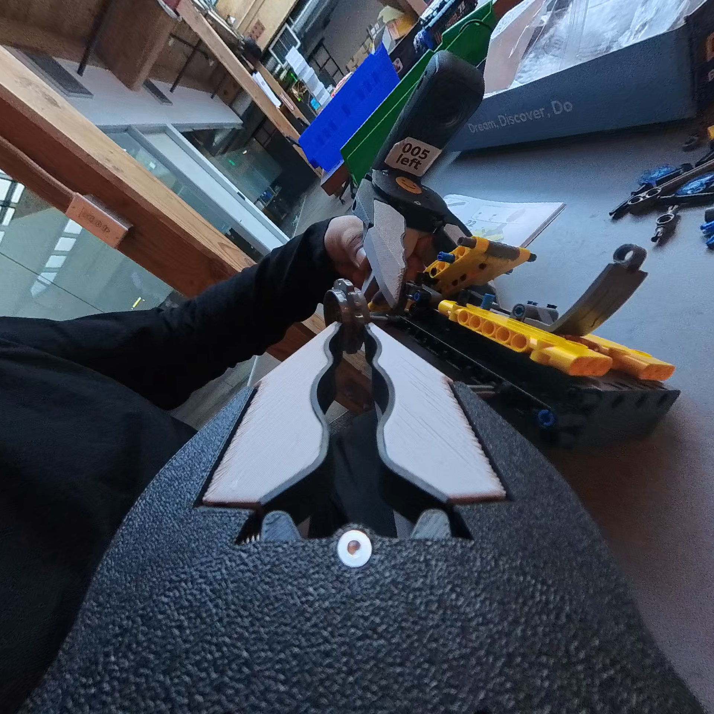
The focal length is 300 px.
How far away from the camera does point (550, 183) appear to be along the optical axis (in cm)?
26.9

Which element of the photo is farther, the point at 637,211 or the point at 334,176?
the point at 334,176

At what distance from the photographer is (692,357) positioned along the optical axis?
133 mm

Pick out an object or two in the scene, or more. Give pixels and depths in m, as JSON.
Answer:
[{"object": "grey-blue box", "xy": [579, 96], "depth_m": 0.239}, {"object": "grey toothed wheel", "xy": [346, 313], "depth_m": 0.146}, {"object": "grey curved panel", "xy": [602, 297], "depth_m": 0.115}, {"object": "model", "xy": [502, 332], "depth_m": 0.119}]

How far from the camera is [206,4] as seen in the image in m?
4.373

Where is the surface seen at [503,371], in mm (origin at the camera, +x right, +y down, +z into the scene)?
(58, 6, 119)

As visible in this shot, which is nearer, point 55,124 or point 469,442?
point 469,442

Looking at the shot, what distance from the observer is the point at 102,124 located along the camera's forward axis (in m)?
3.158

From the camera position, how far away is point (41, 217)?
212.2cm

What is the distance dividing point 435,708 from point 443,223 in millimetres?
280

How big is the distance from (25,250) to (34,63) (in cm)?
253.3

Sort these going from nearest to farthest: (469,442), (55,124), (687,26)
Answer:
(469,442) < (687,26) < (55,124)

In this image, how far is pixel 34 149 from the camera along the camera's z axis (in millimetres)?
686

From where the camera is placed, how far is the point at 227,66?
157.75 inches

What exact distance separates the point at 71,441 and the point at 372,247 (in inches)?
11.26

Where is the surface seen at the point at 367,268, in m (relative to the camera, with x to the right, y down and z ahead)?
(0.008, -0.068, 0.230)

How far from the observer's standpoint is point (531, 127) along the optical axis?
29.8 cm

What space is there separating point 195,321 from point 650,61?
0.465m
